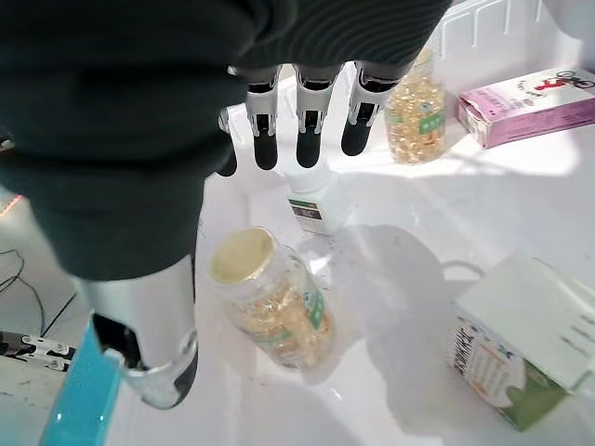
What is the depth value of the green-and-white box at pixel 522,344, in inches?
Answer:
approximately 3.9 in
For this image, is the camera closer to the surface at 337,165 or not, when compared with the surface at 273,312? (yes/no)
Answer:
no
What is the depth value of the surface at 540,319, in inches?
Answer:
approximately 4.0 in
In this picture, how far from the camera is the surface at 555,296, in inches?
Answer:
approximately 4.1 in
